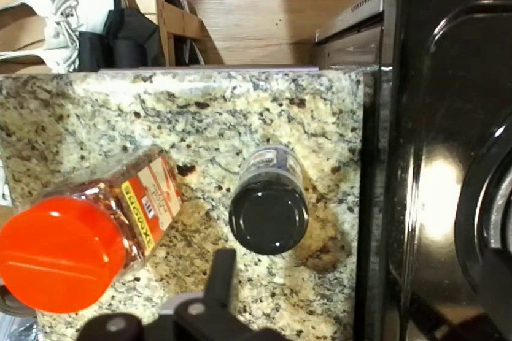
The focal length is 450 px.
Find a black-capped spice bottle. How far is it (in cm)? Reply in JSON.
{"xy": [267, 208], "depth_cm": 24.1}
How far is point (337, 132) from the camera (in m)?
0.337
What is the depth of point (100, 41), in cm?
64.2
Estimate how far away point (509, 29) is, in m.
0.262
